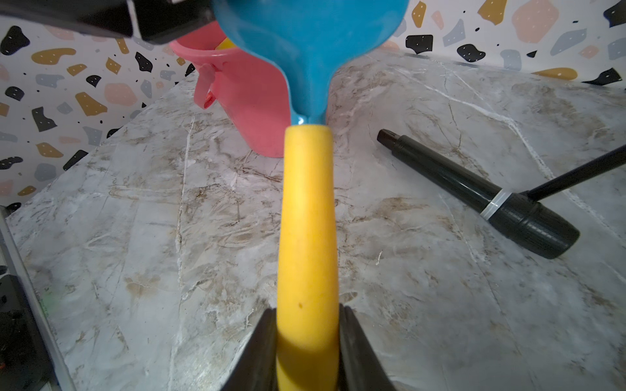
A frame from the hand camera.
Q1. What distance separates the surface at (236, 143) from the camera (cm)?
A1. 41.4 centimetres.

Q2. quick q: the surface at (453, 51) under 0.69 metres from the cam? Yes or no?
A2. Yes.

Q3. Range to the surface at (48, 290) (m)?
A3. 0.324 metres.

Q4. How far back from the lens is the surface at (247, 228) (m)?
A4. 0.318 metres.

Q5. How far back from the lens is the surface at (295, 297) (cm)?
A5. 7.0 centimetres.

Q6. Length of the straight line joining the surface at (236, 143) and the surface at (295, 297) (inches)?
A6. 15.2 inches.

